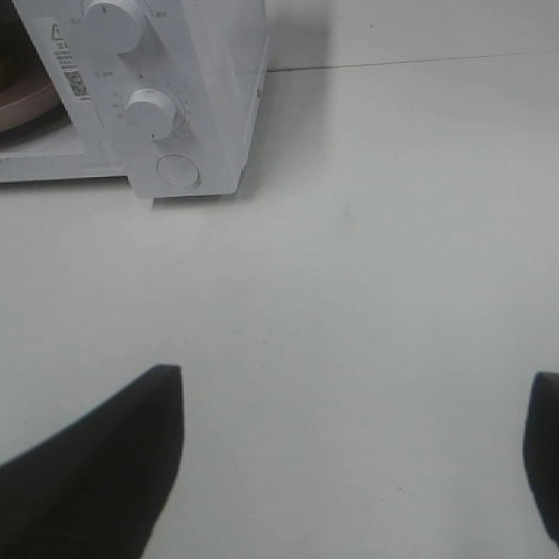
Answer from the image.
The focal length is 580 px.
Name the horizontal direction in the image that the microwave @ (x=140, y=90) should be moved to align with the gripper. right
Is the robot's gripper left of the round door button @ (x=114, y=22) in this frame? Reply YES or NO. NO
